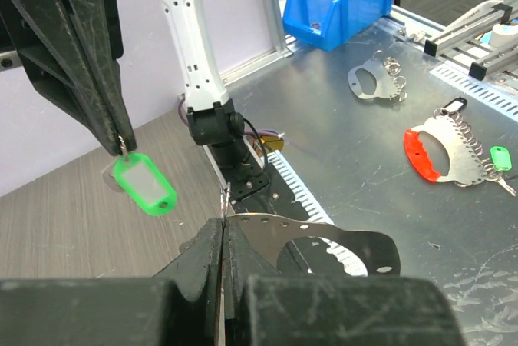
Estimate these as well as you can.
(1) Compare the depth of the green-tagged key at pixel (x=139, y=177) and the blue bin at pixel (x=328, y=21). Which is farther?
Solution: The blue bin is further.
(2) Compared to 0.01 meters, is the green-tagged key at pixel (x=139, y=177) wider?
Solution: Yes.
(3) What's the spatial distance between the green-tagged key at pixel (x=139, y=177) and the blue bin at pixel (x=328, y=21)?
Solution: Approximately 71.8 centimeters.
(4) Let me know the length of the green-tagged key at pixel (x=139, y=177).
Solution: About 4.0 centimeters.
